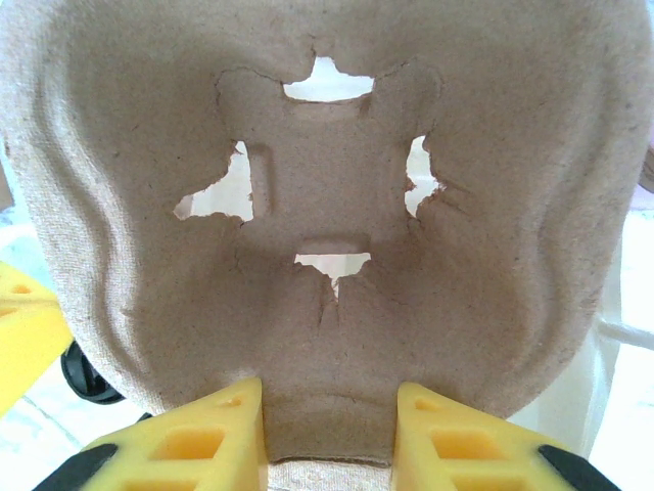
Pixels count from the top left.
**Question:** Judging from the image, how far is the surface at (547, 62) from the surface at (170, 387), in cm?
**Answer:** 9.7

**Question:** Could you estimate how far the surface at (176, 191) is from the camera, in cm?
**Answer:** 8.6

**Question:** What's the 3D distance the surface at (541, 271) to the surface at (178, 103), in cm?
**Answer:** 8.1

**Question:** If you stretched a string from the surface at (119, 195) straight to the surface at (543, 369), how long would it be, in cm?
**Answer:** 9.2

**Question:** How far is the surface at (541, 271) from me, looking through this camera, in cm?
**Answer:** 7.9

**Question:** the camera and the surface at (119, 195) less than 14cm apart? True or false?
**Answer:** True

